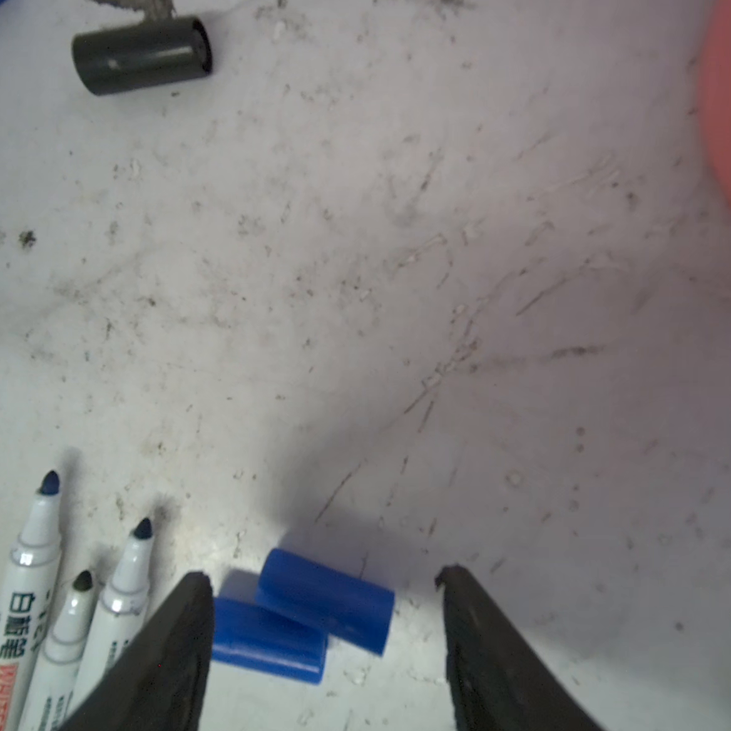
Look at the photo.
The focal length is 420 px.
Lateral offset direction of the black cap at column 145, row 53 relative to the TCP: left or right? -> Left.
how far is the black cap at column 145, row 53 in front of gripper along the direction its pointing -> 6.9 cm in the pointing direction.
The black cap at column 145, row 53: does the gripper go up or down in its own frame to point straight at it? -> It's up in the gripper's frame.
